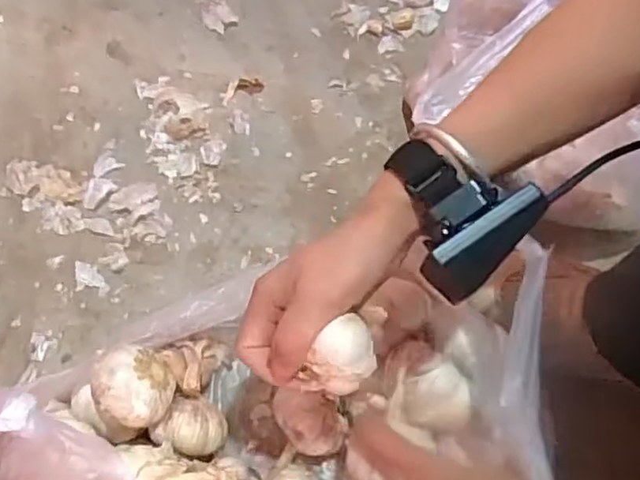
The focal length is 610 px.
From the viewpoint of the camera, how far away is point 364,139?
2.029 feet

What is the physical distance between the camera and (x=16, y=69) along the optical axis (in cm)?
62.2

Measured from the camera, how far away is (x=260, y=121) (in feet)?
2.03

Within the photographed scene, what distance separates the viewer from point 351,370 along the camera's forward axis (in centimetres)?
33.6

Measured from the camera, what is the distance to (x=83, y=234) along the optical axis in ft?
1.78

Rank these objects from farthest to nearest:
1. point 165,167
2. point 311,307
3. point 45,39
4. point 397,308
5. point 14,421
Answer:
1. point 45,39
2. point 165,167
3. point 397,308
4. point 311,307
5. point 14,421

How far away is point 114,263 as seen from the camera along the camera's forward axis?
1.753 ft

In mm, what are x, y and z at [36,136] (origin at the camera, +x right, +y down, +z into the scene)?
(-279, -102, 590)

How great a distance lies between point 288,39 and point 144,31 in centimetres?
15.7

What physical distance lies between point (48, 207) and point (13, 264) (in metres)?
0.06

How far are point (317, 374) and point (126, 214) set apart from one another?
11.59 inches

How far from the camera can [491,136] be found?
340 millimetres

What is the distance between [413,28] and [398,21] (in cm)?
1.8

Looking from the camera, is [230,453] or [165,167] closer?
[230,453]

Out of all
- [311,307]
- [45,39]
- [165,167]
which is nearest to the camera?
[311,307]

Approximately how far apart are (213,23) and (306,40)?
10.4cm

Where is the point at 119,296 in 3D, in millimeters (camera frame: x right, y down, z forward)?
(-173, 49, 522)

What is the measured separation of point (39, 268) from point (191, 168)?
164mm

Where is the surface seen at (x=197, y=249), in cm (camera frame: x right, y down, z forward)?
(-11.0, 0.8, 54.6)

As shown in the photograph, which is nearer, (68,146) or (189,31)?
(68,146)

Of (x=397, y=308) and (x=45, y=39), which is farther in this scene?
(x=45, y=39)

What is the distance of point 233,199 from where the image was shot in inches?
22.67

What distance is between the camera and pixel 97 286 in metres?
0.52
